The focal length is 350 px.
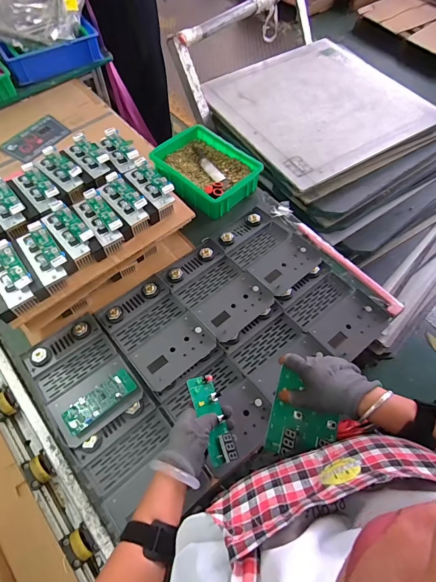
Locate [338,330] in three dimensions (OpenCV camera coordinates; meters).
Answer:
(0.246, 0.082, 0.722)

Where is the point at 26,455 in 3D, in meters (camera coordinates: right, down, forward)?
(-0.362, 0.312, 0.669)

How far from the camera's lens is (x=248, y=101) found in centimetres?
116.6

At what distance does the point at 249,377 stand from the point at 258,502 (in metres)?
0.378

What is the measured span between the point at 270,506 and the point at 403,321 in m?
1.281

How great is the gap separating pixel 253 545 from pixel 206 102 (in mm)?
1232

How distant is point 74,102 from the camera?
1152 millimetres

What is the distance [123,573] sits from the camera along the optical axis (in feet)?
1.208

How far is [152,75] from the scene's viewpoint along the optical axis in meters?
1.537

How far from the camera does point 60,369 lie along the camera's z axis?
679 millimetres

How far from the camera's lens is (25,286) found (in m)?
0.607

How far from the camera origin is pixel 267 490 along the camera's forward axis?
1.001 feet

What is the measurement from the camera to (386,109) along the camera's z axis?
1.170 meters

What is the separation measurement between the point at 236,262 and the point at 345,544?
0.599 metres

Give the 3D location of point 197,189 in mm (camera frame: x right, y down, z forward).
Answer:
(-48, -243, 845)

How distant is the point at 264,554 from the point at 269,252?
63.5 cm

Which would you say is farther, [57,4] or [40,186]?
[57,4]

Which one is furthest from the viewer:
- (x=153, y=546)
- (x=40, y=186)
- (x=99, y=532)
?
(x=40, y=186)

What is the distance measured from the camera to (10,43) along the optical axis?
1.078 m

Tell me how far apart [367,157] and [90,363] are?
3.159 ft

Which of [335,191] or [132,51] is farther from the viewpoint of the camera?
[132,51]

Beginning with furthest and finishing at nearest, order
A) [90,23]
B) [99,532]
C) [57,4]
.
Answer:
1. [90,23]
2. [57,4]
3. [99,532]

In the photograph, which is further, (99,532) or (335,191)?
(335,191)
